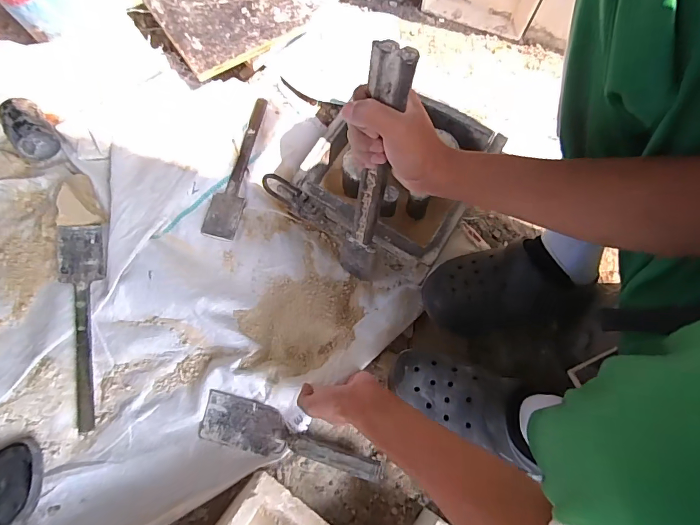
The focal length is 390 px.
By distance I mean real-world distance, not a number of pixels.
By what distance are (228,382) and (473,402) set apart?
0.351 metres

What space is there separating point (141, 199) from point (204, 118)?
18.9cm

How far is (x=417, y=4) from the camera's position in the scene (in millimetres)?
774

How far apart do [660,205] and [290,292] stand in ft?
1.579

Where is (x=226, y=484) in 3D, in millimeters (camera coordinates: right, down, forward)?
(-175, 315, 550)

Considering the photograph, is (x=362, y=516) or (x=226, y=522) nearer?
(x=226, y=522)

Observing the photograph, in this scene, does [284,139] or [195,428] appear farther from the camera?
[284,139]

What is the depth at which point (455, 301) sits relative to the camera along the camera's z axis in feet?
1.831

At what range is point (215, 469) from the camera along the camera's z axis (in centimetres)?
56.4

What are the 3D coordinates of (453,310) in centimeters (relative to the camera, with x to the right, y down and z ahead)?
(15.0, 7.0, 56.1)

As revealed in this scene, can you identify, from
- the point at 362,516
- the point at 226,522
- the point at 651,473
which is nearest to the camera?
the point at 651,473

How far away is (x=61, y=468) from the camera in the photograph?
1.831ft

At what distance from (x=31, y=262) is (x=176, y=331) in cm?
27.9

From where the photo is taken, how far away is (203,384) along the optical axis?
588mm

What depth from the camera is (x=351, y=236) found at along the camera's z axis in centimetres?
56.0

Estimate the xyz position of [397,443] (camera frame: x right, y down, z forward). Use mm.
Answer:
(50, 191, 412)

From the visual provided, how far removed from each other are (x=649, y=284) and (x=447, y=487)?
0.283 meters

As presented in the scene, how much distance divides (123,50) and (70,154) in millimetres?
222

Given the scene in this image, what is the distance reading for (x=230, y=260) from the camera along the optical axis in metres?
0.652

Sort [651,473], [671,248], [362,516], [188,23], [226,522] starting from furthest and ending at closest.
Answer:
[188,23] > [362,516] > [226,522] > [671,248] > [651,473]

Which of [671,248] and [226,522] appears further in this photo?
[226,522]

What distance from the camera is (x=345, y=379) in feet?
1.755

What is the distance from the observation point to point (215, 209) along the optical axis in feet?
2.216
